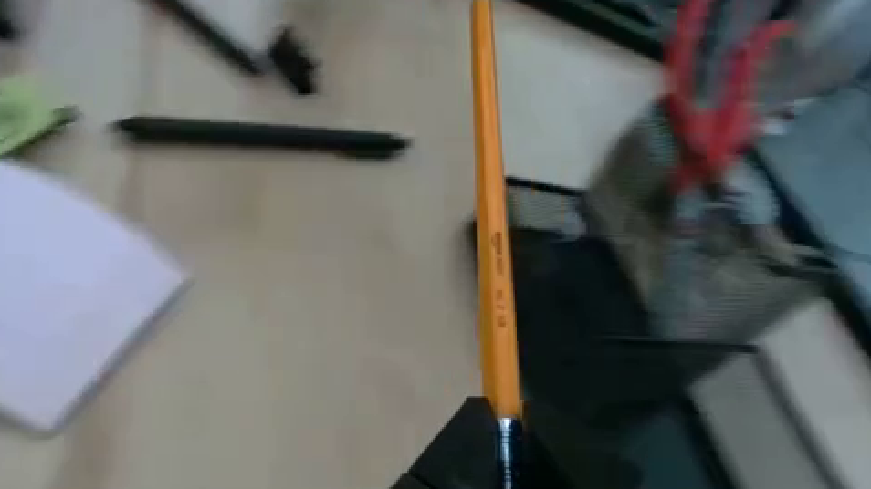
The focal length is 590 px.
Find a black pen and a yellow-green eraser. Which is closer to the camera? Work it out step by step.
Black pen: pixel (145, 128), depth ~ 24.1 cm
Yellow-green eraser: pixel (8, 112), depth ~ 20.6 cm
Comparison: 20.6 < 24.1
Answer: yellow-green eraser
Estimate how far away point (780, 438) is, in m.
0.256
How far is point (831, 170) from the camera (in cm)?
333.0
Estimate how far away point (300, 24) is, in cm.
35.2
